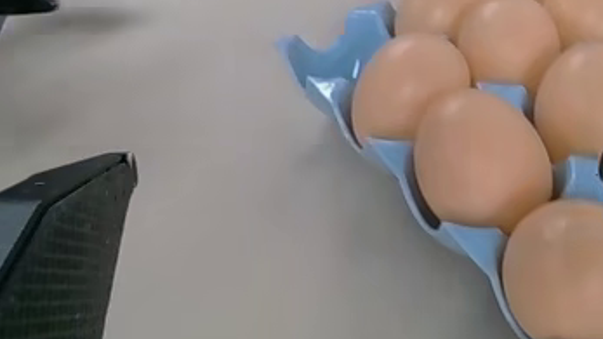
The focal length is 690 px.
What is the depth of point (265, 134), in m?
0.299
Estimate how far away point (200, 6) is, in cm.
39.3
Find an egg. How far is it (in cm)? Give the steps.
Pixel: (480, 160)
Edge pixels: (416, 146), (551, 173)
Apparent span = √((551 − 416)² + (173 − 146)²) = 138 px
True span ≈ 4.2 cm
Distance from the camera = focal length × true span / apparent span = 690 × 4.2 / 138 = 21.0 cm
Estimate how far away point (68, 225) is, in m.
0.078
